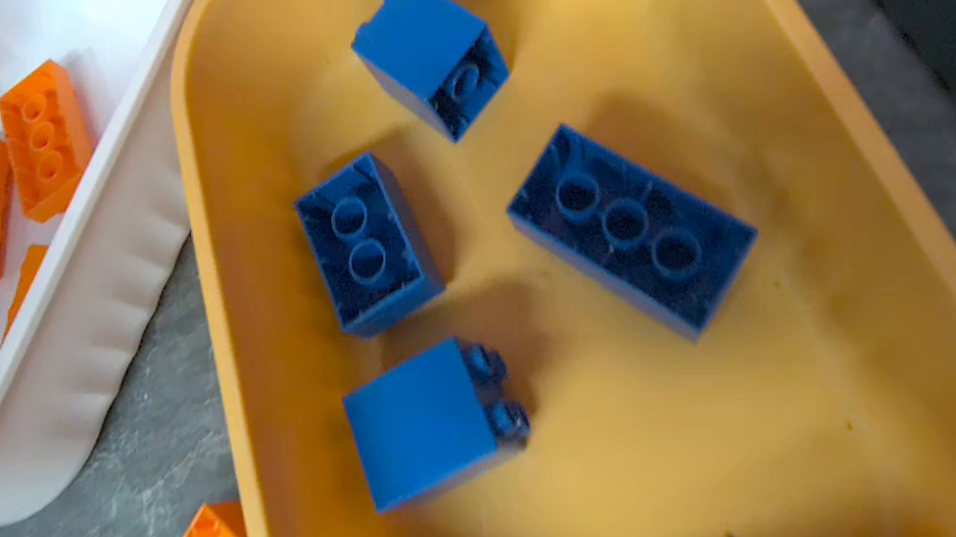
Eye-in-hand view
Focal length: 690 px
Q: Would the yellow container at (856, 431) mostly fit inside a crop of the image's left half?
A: no
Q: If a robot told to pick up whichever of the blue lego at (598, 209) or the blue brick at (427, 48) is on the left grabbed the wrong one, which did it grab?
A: the blue lego
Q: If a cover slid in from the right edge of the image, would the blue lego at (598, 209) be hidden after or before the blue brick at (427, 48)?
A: before
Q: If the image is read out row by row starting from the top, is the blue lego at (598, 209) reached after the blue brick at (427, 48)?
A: yes
